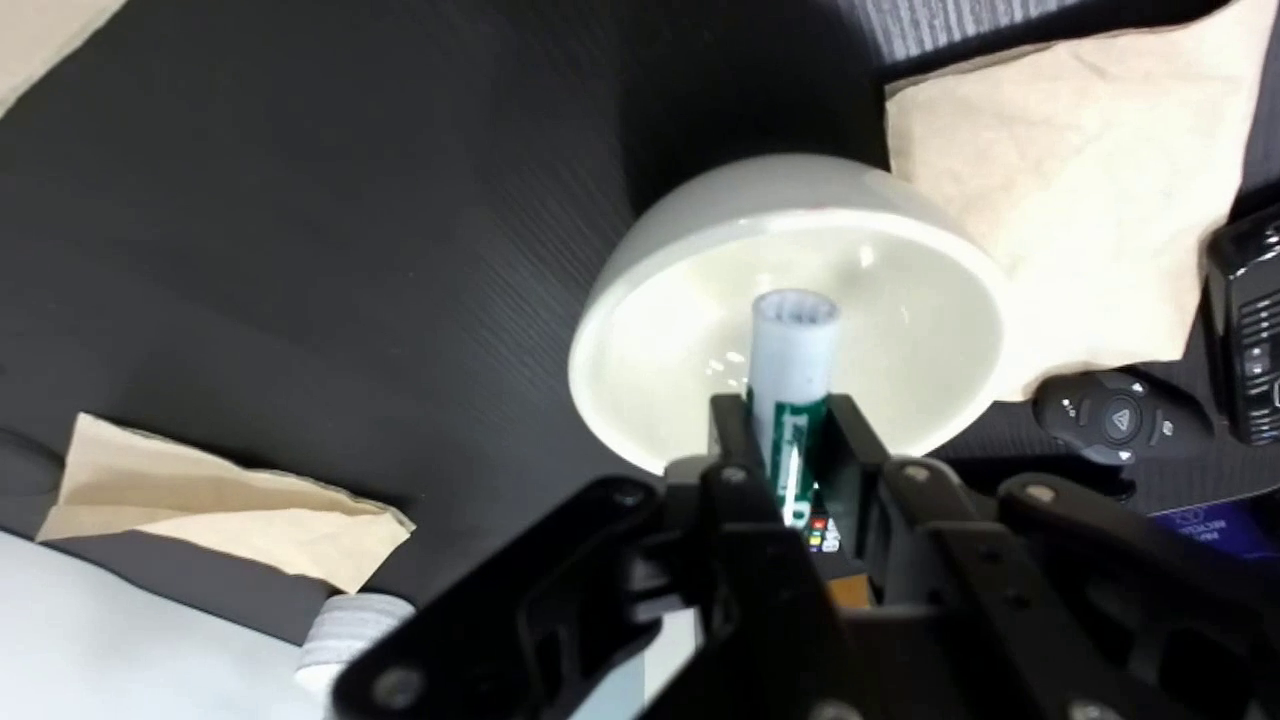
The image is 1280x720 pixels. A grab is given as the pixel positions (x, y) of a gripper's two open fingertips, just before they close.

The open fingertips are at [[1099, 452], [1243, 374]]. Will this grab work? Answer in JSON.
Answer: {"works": false, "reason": "blocked"}

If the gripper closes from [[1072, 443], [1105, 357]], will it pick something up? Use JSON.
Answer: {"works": true}

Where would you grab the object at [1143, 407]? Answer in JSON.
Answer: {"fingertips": [[1047, 443], [1123, 357]]}

